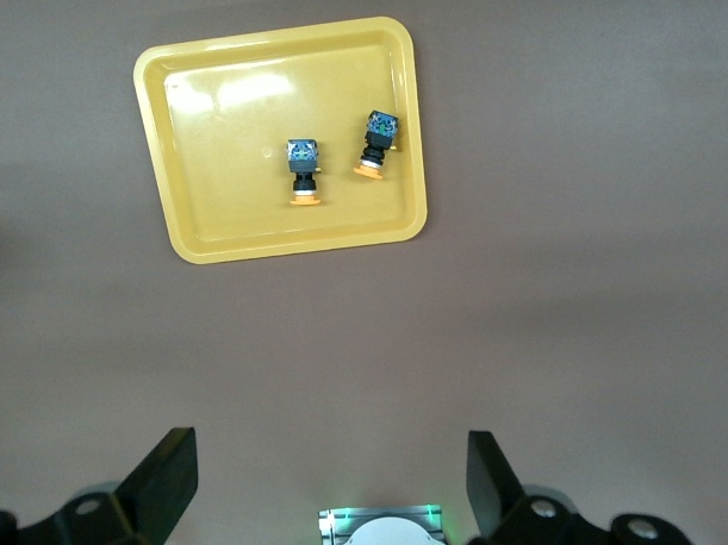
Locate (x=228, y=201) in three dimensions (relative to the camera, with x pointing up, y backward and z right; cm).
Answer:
(9.5, -61.6, -18.1)

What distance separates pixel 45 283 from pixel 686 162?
2.898 feet

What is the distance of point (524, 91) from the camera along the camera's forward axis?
22.51 inches

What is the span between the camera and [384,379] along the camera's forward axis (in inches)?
26.58

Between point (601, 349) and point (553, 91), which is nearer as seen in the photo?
point (553, 91)

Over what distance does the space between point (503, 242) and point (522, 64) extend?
0.223m

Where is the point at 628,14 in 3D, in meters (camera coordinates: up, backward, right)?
(0.311, -0.548, 0.319)

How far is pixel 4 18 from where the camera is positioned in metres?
0.561

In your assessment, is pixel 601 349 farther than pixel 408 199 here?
Yes

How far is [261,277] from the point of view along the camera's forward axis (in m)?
0.640

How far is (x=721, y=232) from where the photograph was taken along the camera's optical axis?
2.008ft

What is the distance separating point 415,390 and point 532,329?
19.0 cm

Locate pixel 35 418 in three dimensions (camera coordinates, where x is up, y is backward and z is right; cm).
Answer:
(-22.3, -70.2, -50.3)

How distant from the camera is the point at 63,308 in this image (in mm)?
656

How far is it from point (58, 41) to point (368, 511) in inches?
31.02

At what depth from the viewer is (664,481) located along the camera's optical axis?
2.336 feet

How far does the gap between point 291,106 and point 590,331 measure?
51.3 centimetres

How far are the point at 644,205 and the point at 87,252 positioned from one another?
2.482ft

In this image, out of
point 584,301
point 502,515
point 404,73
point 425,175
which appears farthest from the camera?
point 584,301

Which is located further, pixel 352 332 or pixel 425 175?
pixel 352 332

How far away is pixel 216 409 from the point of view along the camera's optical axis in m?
0.693

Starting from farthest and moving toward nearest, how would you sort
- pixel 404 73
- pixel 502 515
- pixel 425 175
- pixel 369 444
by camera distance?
pixel 369 444 → pixel 425 175 → pixel 404 73 → pixel 502 515

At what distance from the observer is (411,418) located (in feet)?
2.267
